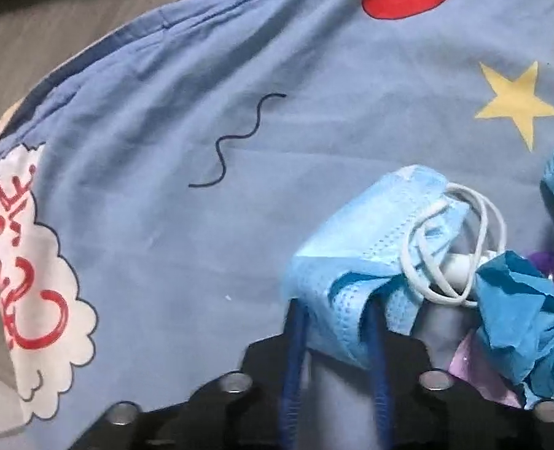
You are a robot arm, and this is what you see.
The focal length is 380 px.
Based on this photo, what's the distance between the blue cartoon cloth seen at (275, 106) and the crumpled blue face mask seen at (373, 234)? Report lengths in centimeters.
8.3 cm
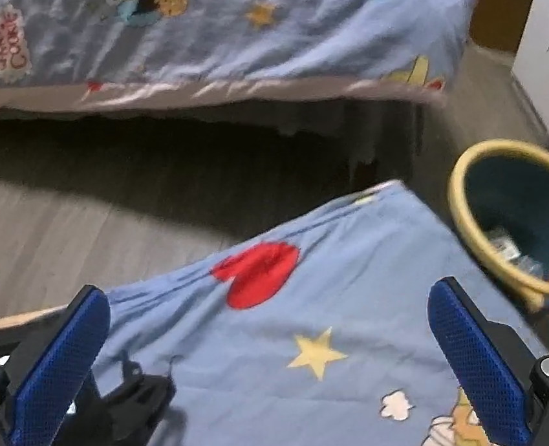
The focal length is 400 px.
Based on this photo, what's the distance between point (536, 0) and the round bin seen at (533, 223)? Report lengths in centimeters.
83.3 cm
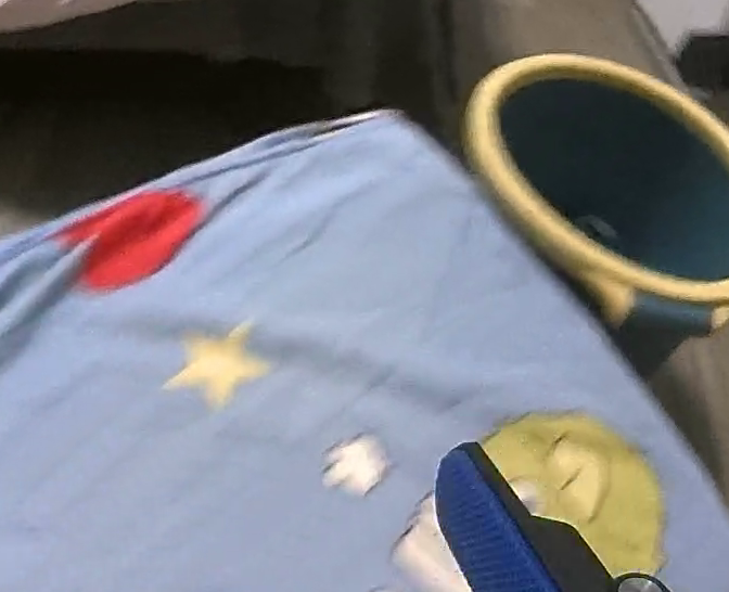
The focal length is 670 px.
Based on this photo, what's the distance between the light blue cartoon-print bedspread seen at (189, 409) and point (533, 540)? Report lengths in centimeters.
26.6 cm
